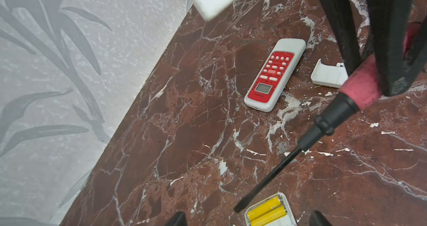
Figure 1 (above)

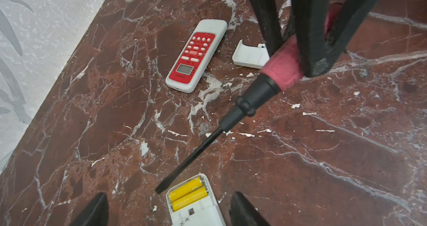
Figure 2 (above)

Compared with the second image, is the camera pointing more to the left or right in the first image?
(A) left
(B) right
(A) left
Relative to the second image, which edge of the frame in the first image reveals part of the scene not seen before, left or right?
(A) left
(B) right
(A) left
